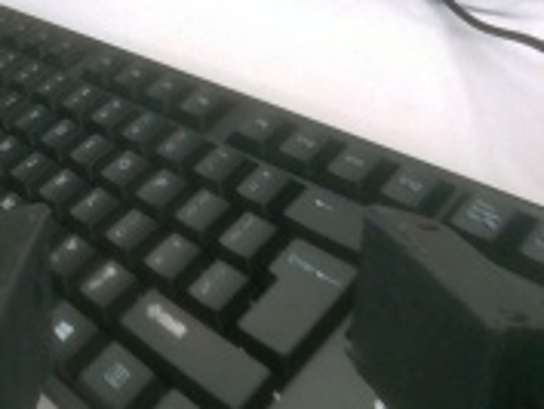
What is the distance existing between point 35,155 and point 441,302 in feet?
0.631

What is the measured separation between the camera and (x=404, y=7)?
31.2 centimetres

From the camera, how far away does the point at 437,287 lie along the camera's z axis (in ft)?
0.279

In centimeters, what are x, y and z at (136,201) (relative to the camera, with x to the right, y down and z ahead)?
(-4.5, -0.1, 21.8)

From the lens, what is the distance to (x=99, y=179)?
0.228 metres

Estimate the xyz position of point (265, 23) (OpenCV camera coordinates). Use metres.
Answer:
(-0.004, -0.085, 0.319)

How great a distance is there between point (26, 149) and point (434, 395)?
0.203 m

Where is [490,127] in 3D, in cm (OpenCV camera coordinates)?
(7.4, -2.7, 25.1)

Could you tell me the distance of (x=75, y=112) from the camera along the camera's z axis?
0.842 ft

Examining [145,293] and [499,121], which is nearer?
[145,293]

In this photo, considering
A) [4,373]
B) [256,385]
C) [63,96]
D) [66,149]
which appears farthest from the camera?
[63,96]

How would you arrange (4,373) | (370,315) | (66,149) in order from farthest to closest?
1. (66,149)
2. (370,315)
3. (4,373)

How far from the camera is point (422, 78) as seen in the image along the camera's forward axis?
275mm

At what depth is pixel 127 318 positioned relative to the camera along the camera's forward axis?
184mm

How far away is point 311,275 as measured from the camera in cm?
18.6

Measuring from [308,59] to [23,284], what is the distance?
23.0 centimetres

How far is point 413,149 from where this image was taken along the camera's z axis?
0.810 ft

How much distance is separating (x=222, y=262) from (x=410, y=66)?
0.132 m

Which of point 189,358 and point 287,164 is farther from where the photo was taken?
point 287,164

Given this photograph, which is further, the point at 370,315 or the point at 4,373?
the point at 370,315

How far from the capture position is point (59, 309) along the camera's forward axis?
188mm

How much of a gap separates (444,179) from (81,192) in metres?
0.116
